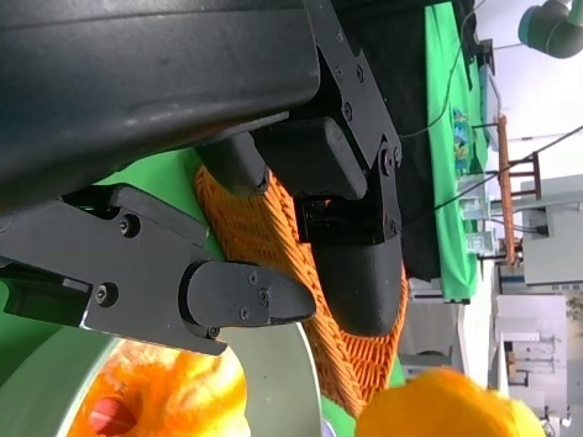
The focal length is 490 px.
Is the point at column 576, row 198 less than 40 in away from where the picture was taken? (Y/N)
N
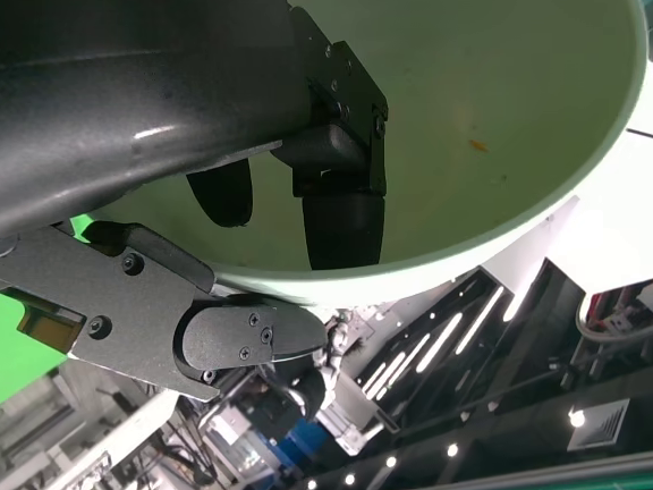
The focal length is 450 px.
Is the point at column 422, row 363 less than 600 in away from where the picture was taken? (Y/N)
Y
